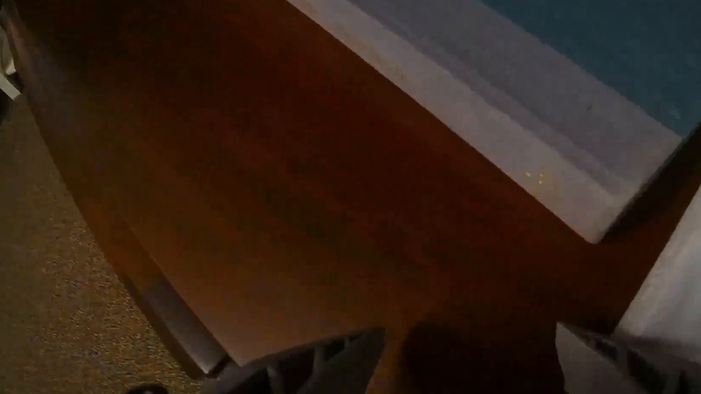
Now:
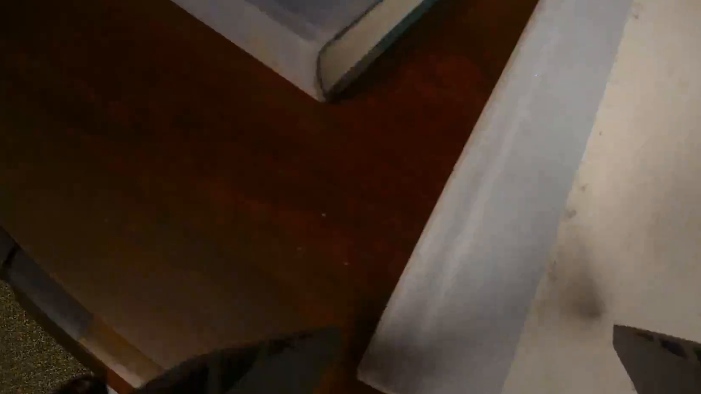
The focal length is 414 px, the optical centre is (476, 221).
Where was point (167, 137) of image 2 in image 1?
[422, 267]
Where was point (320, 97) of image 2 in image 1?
[595, 240]
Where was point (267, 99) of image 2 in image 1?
[530, 233]
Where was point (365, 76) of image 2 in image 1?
[633, 211]
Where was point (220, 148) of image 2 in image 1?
[480, 287]
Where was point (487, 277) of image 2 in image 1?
out of view
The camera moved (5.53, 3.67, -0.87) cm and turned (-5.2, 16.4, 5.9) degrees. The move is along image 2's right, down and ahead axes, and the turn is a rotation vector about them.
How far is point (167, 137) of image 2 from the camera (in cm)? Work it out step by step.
In image 1: (422, 267)
Lens distortion: too large to triangulate
Depth by eye ≈ 13.6 cm
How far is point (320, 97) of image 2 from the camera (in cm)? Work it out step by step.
In image 1: (595, 240)
Lens distortion: small
With the camera's turn undone = (595, 240) rotated by (5.2, -16.4, -5.9) degrees = (473, 196)
Disparity in x = 473 − 320 = 153 px
Pixels from centre = 473 − 476 = -3 px
Depth = (focal length × move right − pixels from centre × move ahead) ÷ disparity = (414 × 5.53 − (-3) × (-0.87)) ÷ 153 = (2289.42 − 2.61) ÷ 153 = 2286.81 ÷ 153 = 14.9 cm
